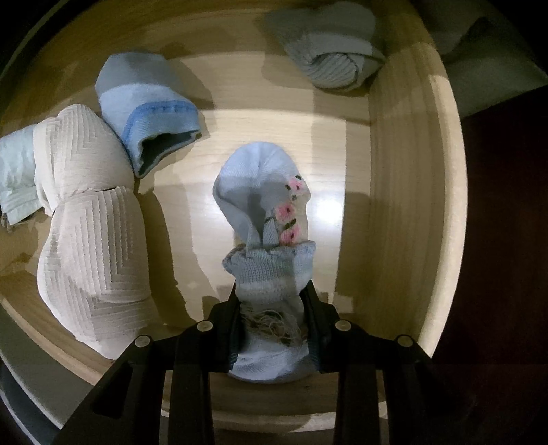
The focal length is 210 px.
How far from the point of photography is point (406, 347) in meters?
0.061

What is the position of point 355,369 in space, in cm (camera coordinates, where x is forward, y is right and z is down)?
(5.5, 2.7, 4.5)

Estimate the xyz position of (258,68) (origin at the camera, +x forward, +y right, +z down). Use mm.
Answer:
(130, -12, -129)

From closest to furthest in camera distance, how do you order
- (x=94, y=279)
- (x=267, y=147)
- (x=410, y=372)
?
(x=410, y=372), (x=94, y=279), (x=267, y=147)

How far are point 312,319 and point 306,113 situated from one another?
13.3cm

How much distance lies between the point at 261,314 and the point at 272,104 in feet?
0.449

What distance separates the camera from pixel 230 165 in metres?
0.119

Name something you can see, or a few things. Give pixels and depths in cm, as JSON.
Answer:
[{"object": "drawer floor", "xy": [328, 144], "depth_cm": 13.7}]

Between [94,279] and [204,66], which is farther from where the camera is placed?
[204,66]

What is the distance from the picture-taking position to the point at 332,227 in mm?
144

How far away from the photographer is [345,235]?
145 millimetres

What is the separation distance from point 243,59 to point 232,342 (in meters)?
0.192

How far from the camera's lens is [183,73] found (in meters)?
0.128

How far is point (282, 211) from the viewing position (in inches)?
4.04

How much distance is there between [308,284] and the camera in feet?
0.347

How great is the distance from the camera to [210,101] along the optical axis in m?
0.132

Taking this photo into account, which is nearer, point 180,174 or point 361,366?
point 361,366
